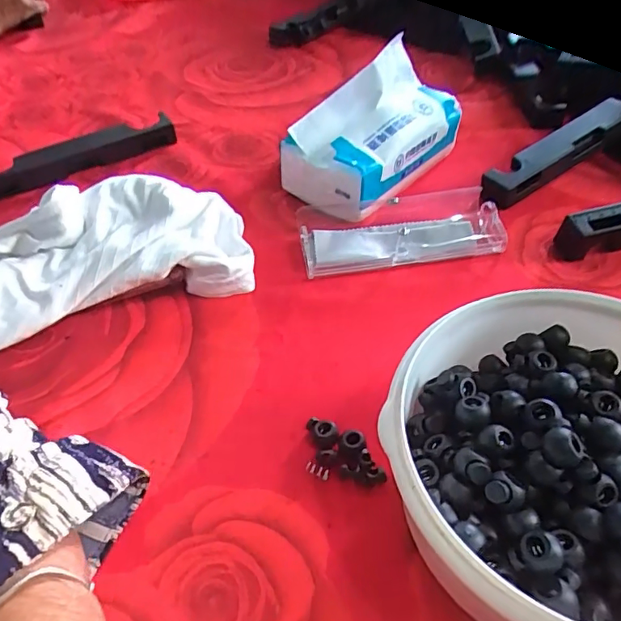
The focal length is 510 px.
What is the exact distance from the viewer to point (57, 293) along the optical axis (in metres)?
0.342

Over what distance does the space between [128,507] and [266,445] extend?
0.079m

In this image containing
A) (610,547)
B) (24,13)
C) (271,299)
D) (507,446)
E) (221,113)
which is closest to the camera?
(610,547)

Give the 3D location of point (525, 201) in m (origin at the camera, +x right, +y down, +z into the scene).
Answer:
(0.181, -0.092, 0.429)

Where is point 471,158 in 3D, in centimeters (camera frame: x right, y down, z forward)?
(15.9, -15.0, 50.1)

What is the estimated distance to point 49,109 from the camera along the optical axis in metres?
0.625

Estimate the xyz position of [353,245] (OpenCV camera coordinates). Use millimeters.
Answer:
(34, -51, 397)

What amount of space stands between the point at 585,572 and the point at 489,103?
1.568 feet

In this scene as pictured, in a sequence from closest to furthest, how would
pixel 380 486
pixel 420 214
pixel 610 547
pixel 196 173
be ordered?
pixel 610 547
pixel 380 486
pixel 420 214
pixel 196 173

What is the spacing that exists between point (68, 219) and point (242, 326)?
0.491 ft

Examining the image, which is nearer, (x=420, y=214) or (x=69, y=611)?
(x=69, y=611)

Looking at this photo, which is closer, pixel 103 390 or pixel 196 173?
pixel 103 390

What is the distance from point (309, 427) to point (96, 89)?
53.5 cm

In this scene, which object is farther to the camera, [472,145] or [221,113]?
[221,113]

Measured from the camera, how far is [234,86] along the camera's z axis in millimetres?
612

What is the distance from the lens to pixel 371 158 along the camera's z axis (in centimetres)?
39.3

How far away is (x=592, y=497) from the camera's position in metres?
0.205

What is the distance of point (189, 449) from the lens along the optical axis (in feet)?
0.967

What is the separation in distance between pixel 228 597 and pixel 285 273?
0.750ft

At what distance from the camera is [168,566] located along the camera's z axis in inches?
9.81

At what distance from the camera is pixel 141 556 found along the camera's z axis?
0.832 ft

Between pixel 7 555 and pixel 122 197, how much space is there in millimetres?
262

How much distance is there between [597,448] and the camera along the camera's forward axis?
0.713ft
